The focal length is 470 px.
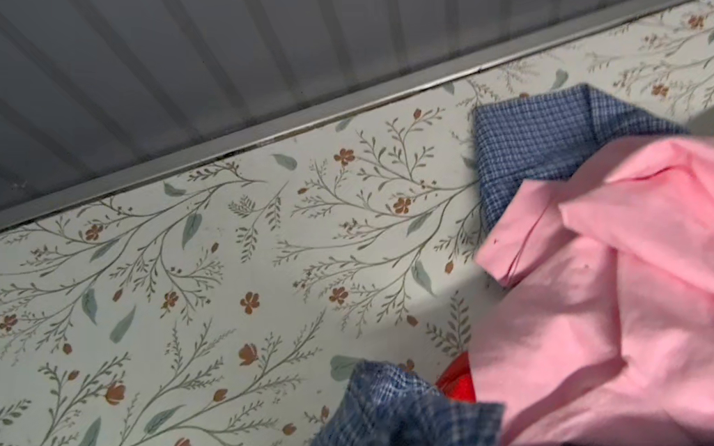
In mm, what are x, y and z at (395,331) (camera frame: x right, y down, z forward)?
(32, 78, 364)

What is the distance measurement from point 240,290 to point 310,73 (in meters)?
0.21

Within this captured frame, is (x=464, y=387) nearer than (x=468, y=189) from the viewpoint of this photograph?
Yes

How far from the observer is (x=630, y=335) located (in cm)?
23.5

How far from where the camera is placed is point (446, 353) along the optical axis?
0.35m

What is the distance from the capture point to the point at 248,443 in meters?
0.36

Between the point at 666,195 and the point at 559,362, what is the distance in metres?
0.14

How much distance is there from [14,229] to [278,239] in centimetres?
25.8

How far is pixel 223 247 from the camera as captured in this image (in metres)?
0.43

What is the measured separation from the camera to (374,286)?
38.3 centimetres

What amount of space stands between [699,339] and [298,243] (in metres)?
0.30

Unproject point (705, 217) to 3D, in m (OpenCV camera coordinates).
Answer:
(0.237, -0.004, 0.285)

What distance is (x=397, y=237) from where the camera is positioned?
39.6cm

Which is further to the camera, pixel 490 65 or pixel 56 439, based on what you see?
pixel 490 65

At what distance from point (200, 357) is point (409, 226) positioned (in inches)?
7.52

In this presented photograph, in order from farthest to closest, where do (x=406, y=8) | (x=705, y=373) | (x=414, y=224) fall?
(x=406, y=8) → (x=414, y=224) → (x=705, y=373)

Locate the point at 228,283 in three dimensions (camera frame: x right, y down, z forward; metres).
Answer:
(-0.103, 0.047, 0.416)

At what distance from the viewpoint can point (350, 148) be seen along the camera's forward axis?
0.45m

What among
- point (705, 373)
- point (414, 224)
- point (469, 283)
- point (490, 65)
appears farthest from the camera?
point (490, 65)

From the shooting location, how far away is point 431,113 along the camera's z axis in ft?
1.44

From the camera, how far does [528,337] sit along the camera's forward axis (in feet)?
0.87

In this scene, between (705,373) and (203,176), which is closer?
(705,373)

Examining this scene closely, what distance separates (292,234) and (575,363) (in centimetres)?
25.4
